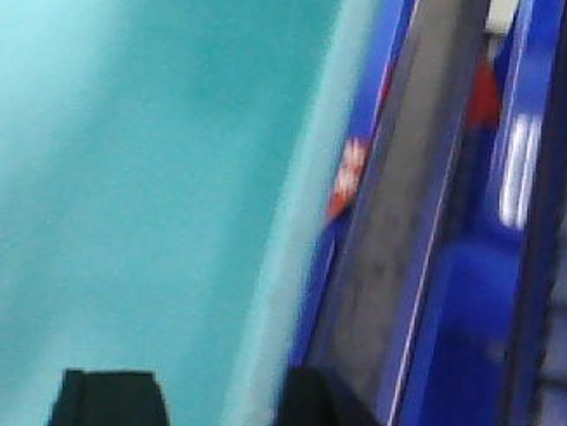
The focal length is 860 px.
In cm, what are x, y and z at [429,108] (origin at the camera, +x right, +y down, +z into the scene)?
(6.6, -4.8, 39.9)

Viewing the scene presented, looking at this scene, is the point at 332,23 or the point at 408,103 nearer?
the point at 332,23

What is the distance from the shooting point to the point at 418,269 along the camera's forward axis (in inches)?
13.92

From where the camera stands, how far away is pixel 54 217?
8.25 inches

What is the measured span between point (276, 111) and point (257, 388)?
0.394 ft

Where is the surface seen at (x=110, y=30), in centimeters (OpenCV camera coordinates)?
(-4.4, -4.7, 21.6)

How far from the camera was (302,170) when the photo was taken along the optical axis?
0.398 feet

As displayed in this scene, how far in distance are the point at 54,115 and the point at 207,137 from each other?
0.129ft

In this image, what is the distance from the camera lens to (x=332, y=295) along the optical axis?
350mm

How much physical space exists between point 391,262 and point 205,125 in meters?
0.160

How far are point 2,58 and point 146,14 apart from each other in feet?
0.126

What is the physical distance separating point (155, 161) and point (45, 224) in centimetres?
3.1

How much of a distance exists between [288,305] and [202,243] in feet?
0.331

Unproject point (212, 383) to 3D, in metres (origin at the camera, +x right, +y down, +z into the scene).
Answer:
(-0.017, 0.041, 0.204)

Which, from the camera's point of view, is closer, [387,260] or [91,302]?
[91,302]

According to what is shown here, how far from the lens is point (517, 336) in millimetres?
398

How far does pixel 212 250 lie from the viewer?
0.210 metres

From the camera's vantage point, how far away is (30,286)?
20.7 centimetres

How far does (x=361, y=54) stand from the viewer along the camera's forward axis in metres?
0.122

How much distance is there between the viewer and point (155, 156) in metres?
0.211

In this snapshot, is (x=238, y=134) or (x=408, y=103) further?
(x=408, y=103)
